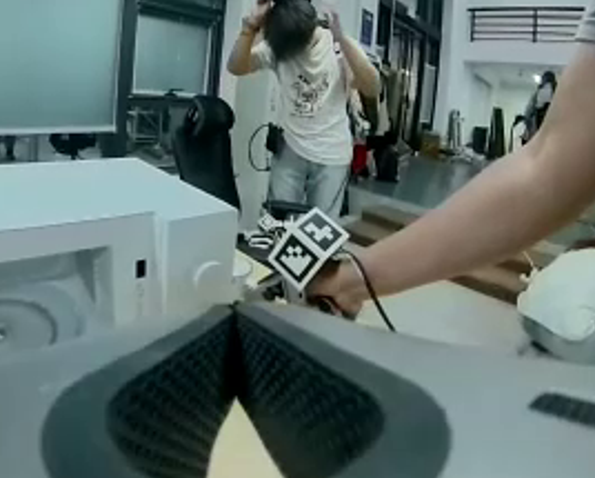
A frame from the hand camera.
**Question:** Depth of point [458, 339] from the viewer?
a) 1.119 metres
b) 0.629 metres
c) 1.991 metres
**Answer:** c

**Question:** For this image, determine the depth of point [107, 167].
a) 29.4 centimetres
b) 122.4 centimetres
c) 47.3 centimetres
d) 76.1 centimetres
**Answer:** c

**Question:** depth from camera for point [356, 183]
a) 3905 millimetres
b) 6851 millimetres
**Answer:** a

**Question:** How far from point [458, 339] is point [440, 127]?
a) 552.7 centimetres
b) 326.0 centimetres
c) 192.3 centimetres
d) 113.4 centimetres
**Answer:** a

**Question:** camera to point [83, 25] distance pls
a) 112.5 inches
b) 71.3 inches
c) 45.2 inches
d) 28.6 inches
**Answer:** b

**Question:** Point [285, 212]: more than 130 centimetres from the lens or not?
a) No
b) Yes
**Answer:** b

